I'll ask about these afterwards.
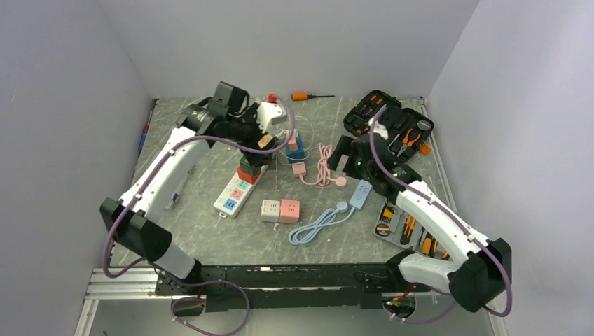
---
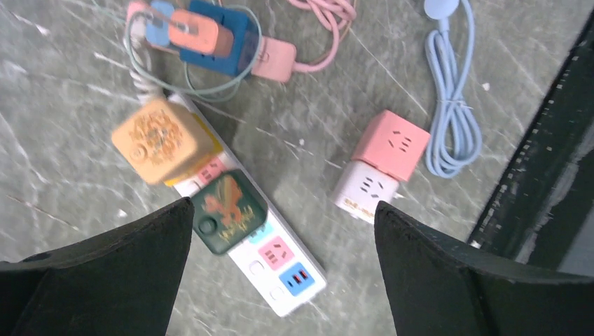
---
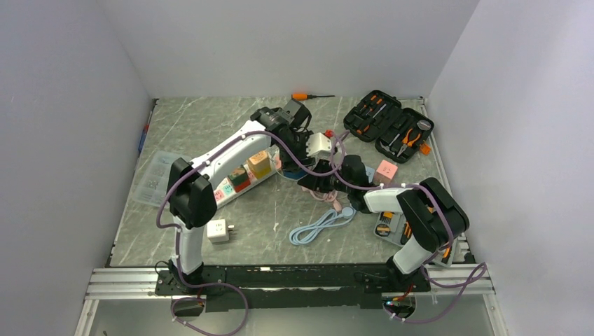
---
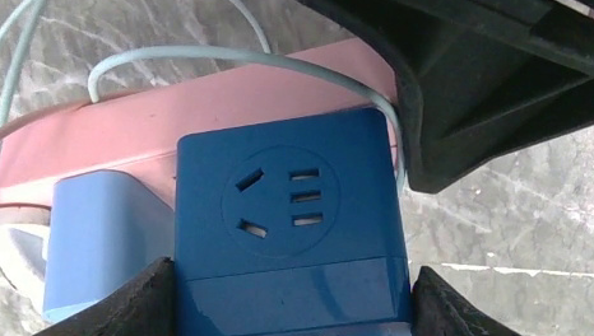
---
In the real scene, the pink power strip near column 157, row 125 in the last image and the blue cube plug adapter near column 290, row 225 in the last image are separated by six centimetres, point to point.
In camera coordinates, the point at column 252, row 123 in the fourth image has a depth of sixteen centimetres.
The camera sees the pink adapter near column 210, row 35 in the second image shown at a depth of twenty-five centimetres.
